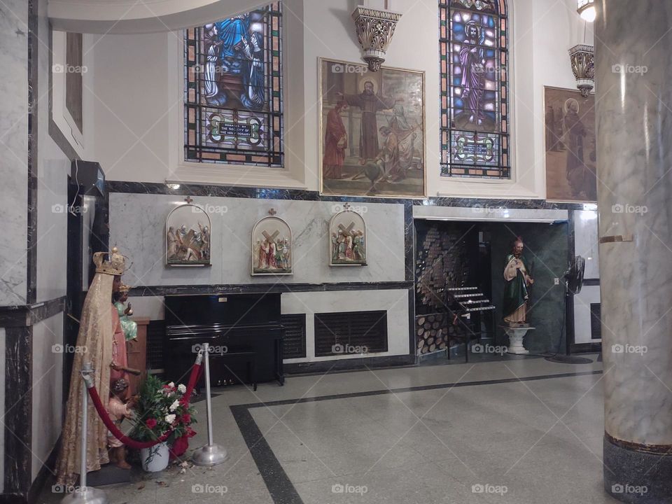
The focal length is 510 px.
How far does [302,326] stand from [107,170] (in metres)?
3.72

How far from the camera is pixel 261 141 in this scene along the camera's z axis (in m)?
8.72

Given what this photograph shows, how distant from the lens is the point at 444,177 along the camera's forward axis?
9.77m

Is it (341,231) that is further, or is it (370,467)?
(341,231)

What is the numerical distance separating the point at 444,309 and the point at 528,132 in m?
3.85

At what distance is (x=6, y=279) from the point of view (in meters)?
3.47

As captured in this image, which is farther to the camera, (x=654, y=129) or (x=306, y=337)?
(x=306, y=337)

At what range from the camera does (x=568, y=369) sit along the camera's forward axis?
8336 mm

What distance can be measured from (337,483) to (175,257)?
4.70 m

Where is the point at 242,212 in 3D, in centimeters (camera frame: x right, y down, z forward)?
(-146, -62, 798)

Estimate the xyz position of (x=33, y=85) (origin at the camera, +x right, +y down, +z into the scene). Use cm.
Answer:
(-217, -119, 366)

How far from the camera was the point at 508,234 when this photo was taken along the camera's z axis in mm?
10859

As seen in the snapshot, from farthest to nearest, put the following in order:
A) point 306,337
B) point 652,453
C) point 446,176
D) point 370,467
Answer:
point 446,176, point 306,337, point 370,467, point 652,453

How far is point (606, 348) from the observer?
370 cm

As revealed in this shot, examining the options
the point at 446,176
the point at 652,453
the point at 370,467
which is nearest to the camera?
the point at 652,453

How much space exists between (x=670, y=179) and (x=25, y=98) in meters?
4.52

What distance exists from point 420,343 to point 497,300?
9.12ft

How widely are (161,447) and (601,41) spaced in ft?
15.2

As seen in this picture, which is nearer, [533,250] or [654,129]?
[654,129]

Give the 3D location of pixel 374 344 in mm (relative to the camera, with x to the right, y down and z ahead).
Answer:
(655, 1565, 8602)

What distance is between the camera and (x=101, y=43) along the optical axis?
7.51 meters

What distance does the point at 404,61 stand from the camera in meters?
9.12

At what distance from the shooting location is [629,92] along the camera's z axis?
3.56 meters
